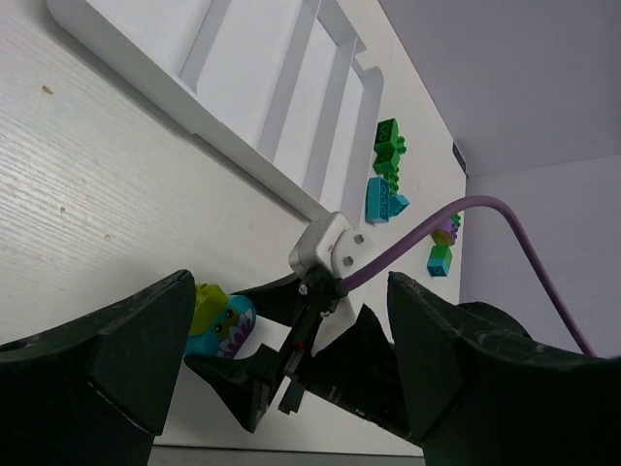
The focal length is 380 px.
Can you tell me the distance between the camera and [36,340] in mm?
80

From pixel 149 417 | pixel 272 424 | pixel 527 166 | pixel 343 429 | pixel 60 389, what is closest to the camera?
pixel 60 389

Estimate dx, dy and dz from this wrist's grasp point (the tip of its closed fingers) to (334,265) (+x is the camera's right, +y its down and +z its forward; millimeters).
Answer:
(22, -1, 57)

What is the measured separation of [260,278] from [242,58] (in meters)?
0.226

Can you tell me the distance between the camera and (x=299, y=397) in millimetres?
266

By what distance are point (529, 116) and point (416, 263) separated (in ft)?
1.421

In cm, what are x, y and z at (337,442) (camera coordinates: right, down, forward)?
(4.3, 25.8, 47.5)

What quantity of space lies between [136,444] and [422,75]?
33.08 inches

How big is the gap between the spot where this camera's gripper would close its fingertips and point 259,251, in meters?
0.249

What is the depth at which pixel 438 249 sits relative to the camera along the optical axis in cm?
75.8

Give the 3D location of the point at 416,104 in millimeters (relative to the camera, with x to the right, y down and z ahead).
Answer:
(227, -264, 756)

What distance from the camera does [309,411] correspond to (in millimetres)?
439

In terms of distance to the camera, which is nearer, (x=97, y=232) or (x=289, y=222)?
(x=97, y=232)

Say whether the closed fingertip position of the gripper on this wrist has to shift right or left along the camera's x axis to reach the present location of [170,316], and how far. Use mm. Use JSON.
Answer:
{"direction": "left", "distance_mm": 38}

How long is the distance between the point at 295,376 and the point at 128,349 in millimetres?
158

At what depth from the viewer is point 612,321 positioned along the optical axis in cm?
73.6

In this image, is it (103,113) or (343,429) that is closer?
(103,113)

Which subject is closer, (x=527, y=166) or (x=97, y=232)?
(x=97, y=232)

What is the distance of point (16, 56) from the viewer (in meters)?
0.240

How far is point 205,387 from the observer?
0.333 metres

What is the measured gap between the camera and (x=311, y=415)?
1.450ft

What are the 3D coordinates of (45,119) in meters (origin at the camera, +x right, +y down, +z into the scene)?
(-0.172, -0.078, 0.250)

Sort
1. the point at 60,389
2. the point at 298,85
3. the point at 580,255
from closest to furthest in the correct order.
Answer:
the point at 60,389 < the point at 298,85 < the point at 580,255

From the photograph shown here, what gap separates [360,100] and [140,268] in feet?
1.378

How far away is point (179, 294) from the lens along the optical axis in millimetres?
133

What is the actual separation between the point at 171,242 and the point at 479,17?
2.140 feet

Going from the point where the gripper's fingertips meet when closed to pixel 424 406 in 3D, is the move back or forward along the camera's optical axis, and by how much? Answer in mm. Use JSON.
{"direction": "back", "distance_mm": 47}
